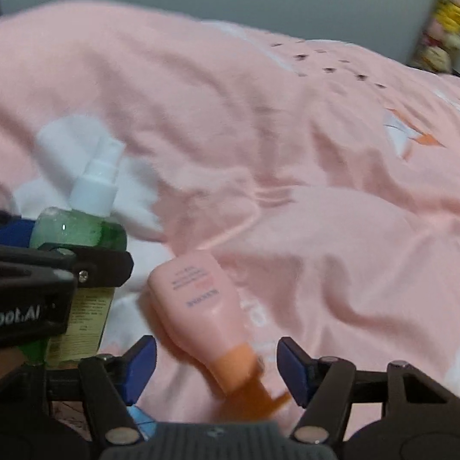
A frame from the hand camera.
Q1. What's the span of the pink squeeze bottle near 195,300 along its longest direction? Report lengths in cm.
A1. 8.2 cm

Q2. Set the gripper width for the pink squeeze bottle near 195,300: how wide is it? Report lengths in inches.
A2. 1.7 in

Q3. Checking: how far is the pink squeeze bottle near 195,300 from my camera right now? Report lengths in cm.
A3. 17.6 cm

